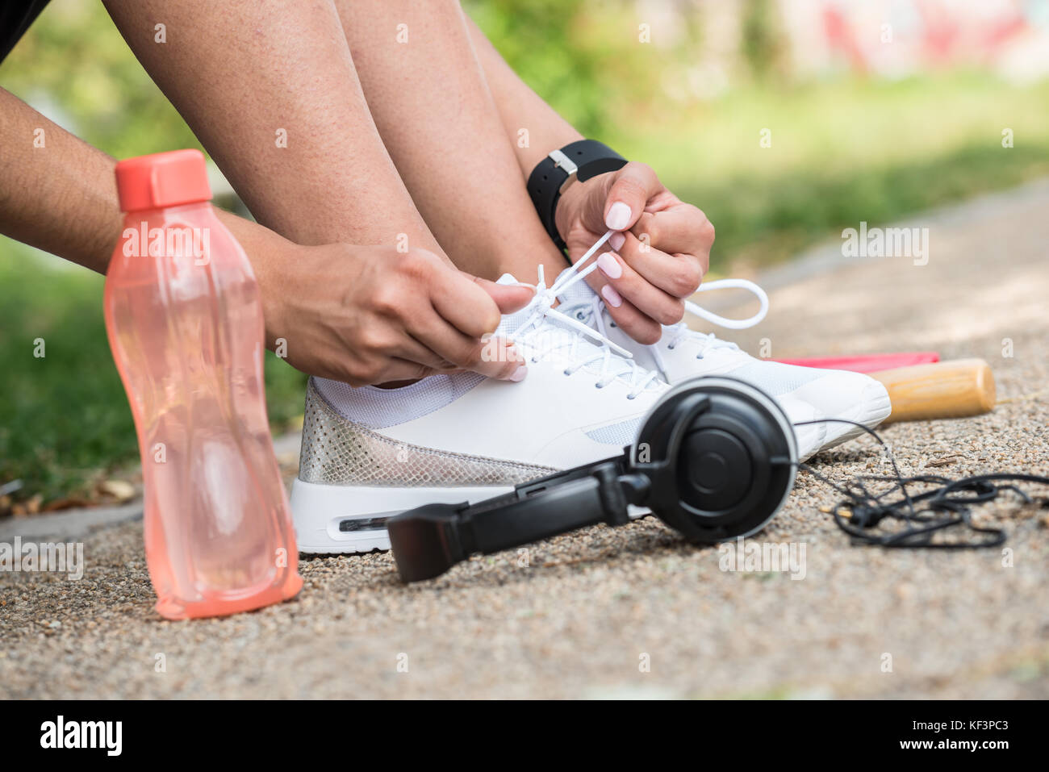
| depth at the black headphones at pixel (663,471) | 66.2 cm |
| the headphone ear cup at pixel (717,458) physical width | 7.0 cm |
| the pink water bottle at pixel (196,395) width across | 5.7 cm |
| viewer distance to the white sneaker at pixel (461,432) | 76.3 cm |
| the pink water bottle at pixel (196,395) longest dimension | 20.2 cm |
